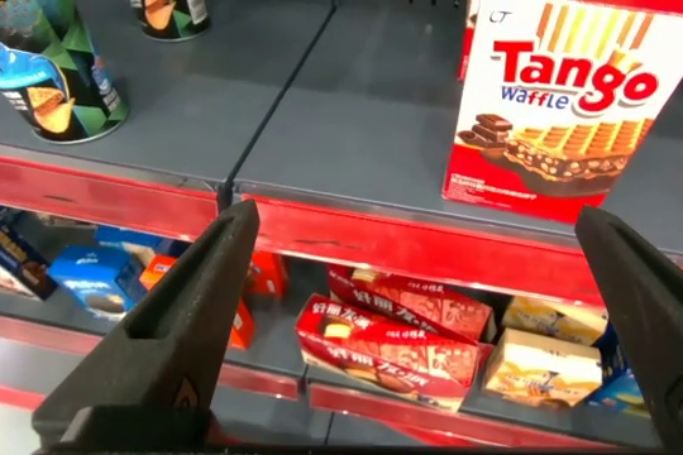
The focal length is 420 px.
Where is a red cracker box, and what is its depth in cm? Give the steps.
Position in the image: (358, 343)
Edges: (297, 325), (472, 382)
Size in the image = sqrt((472 - 297)**2 + (382 - 325)**2) = 184 px
Real size ~ 24.5 cm
Depth = focal length * real size / size in the image = 420 * 24.5 / 184 = 55.9 cm
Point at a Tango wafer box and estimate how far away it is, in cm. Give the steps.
Position in the image: (579, 63)
Edges: (465, 77), (657, 114)
Size in the image = sqrt((657 - 465)**2 + (114 - 77)**2) = 196 px
Real size ~ 9.9 cm
Depth = focal length * real size / size in the image = 420 * 9.9 / 196 = 21.2 cm
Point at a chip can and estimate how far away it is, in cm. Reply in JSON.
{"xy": [175, 20], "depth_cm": 39.6}
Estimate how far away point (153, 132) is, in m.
0.33
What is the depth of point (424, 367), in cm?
54.8
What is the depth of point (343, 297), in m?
0.66
